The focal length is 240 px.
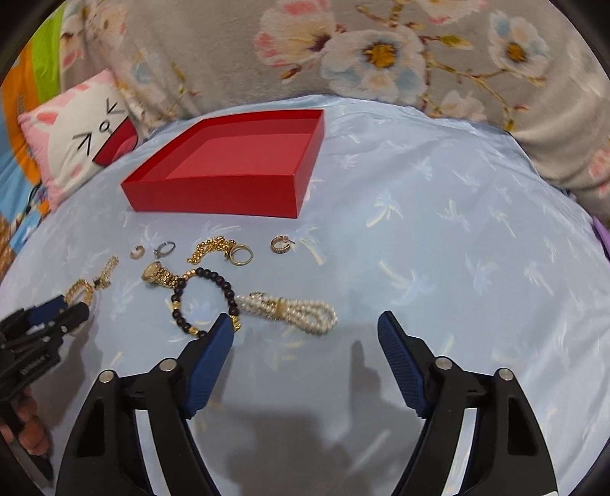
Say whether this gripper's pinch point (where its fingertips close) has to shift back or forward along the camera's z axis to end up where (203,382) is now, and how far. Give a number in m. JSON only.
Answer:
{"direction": "back", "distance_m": 0.057}

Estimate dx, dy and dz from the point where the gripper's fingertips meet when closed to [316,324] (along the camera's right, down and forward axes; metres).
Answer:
(0.005, 0.008, 0.021)

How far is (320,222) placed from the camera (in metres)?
0.225

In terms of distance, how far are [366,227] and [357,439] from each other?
0.177 metres

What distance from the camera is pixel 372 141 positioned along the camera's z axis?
339mm

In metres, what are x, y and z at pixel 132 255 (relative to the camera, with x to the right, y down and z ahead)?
(-0.189, -0.001, 0.205)

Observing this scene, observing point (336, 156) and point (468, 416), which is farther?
point (336, 156)

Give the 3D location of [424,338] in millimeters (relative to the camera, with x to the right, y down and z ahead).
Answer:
(81, 56, 141)

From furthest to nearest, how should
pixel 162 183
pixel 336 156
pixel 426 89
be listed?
1. pixel 426 89
2. pixel 336 156
3. pixel 162 183

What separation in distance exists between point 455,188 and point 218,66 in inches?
21.68

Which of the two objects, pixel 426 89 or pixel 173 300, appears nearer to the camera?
pixel 173 300

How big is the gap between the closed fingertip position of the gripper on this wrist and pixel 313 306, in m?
0.026

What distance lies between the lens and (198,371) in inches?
2.79

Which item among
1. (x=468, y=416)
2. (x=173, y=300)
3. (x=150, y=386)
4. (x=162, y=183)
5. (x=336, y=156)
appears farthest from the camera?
(x=336, y=156)

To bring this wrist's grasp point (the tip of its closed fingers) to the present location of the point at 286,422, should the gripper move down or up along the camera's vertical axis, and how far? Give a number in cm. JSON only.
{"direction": "down", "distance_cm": 5.9}

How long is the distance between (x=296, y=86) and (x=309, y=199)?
1.204 feet

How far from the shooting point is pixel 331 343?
14.5cm

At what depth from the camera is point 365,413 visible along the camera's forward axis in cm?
11.3

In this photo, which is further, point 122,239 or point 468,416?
point 122,239

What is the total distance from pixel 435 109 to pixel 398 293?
477 mm

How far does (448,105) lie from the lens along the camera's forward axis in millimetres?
373

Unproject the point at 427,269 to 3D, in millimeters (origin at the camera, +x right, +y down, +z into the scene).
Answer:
(102, 11, 181)

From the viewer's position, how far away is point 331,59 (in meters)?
0.359

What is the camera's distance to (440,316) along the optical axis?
0.151 metres

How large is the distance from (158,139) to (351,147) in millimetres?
443

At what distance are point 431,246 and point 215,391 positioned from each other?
21.0cm

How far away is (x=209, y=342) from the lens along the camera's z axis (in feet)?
0.283
